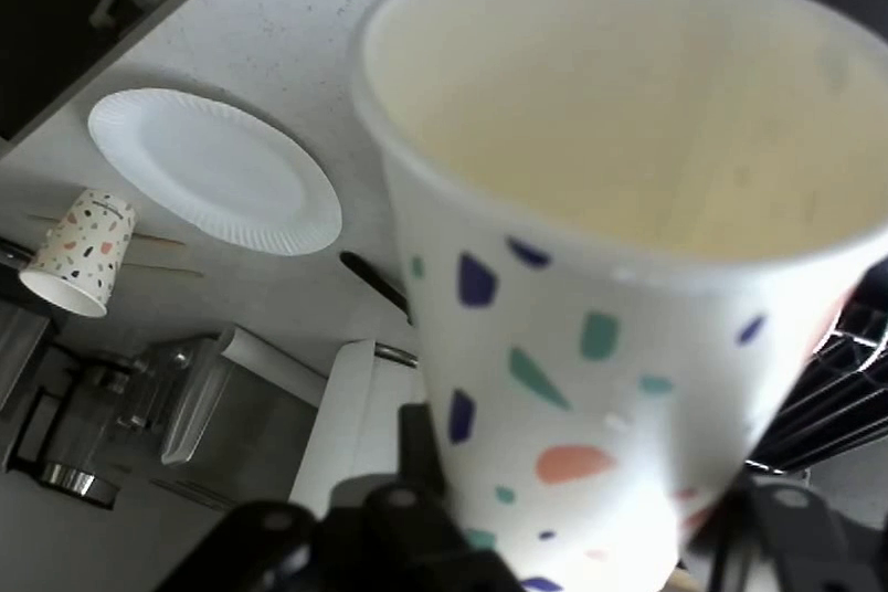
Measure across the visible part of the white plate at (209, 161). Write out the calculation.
Physical size ≈ 21.8 cm
Edges: (103, 98), (335, 237)
Apparent size = √((335 - 103)² + (237 - 98)²) = 270 px
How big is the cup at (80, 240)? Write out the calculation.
Physical size ≈ 12.4 cm
Edges: (59, 306), (97, 190)
Apparent size = √((97 - 59)² + (306 - 190)²) = 122 px
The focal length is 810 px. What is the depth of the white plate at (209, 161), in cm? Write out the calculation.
Distance = focal length · physical size / apparent size = 810 · 21.8 / 270 = 65.4 cm
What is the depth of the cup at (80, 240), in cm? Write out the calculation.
Distance = focal length · physical size / apparent size = 810 · 12.4 / 122 = 82.3 cm
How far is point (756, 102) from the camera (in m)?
0.12
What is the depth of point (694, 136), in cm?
13.1
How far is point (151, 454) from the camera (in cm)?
110.1
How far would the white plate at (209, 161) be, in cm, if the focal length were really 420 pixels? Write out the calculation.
Distance = focal length · physical size / apparent size = 420 · 21.8 / 270 = 33.9 cm
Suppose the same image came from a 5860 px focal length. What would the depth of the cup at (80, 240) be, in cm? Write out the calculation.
Distance = focal length · physical size / apparent size = 5860 · 12.4 / 122 = 595.6 cm
